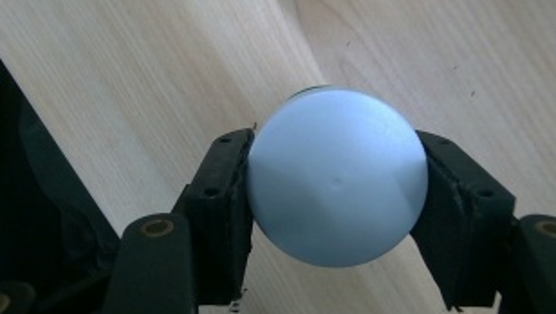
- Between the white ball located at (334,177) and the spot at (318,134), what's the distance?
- around 1.0 cm
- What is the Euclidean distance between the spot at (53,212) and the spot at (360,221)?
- around 24.3 cm
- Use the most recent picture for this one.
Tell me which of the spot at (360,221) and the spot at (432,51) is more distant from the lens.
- the spot at (432,51)
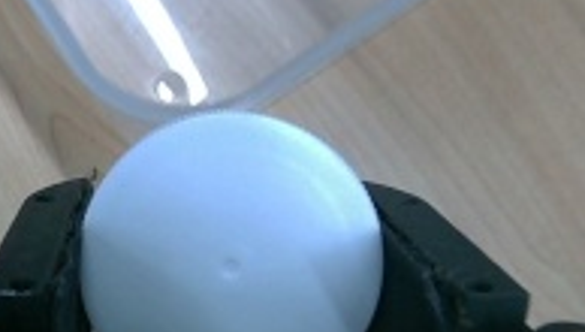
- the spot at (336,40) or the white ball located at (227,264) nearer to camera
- the white ball located at (227,264)
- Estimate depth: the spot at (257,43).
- around 27.4 cm
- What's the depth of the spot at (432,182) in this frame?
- around 28.1 cm
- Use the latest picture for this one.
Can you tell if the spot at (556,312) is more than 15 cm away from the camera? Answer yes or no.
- yes
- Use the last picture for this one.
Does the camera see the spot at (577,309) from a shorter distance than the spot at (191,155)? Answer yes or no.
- no
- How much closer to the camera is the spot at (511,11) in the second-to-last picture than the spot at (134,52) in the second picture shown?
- 9.3 cm
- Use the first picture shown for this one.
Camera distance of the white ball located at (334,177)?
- around 8.4 cm
